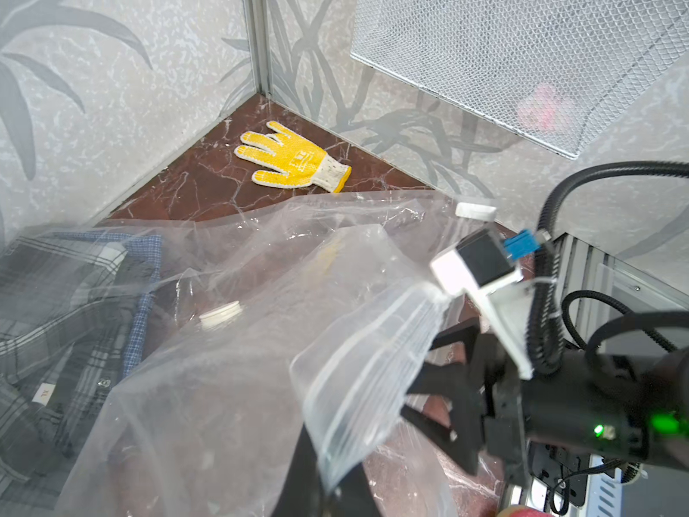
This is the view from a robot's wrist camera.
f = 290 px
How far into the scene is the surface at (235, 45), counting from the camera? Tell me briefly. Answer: 58.9 cm.
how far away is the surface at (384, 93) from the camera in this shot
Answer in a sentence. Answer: It's about 57.5 cm away.
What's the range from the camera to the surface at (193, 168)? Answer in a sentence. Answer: Its depth is about 53.9 cm.
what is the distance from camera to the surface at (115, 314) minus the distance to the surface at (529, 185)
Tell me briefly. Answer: Roughly -18.2 cm.
